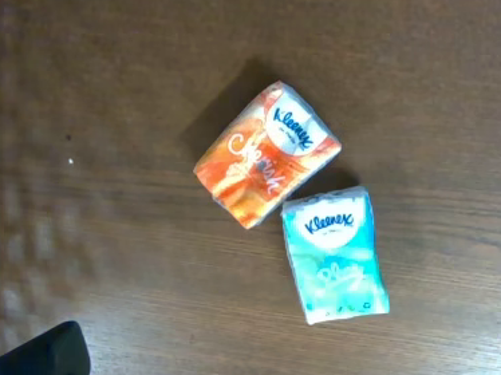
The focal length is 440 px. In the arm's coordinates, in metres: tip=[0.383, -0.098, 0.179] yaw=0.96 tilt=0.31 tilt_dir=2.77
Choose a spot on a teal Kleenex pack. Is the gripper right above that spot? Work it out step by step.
Teal Kleenex pack: pixel (328, 222)
Spot straight below the gripper: (324, 205)
Error right in the picture ≈ 0.003 m
Error up in the picture ≈ -0.010 m
Picture right, in the arm's axes = (cos(yaw), sin(yaw)) = (cos(0.96), sin(0.96)) = (0.574, 0.819)
Picture up, in the arm's axes = (-sin(yaw), cos(yaw)) = (-0.819, 0.574)
Move = error right · picture right + error up · picture up = 0.003 · (0.574, 0.819) + (-0.010) · (-0.819, 0.574) = (0.010, -0.003) m
Target = tip + move = (0.383, -0.098) + (0.010, -0.003) = (0.393, -0.101) m
Distance to move = √(0.010² + (-0.003)²) = 0.010 m
Lined up (within 0.02 m)? 0.010 < 0.02, so yes
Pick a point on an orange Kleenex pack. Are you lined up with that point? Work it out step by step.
Orange Kleenex pack: pixel (275, 146)
Spot straight below the gripper: (324, 205)
Error right in the picture ≈ -0.029 m
Error up in the picture ≈ 0.033 m
Picture right, in the arm's axes = (cos(yaw), sin(yaw)) = (cos(0.96), sin(0.96)) = (0.574, 0.819)
Picture up, in the arm's axes = (-sin(yaw), cos(yaw)) = (-0.819, 0.574)
Move = error right · picture right + error up · picture up = -0.029 · (0.574, 0.819) + 0.033 · (-0.819, 0.574) = (-0.044, -0.005) m
Target = tip + move = (0.383, -0.098) + (-0.044, -0.005) = (0.339, -0.103) m
Distance to move = √((-0.044)² + (-0.005)²) = 0.044 m
Lined up (within 0.02 m)? 0.044 ≥ 0.02, so no
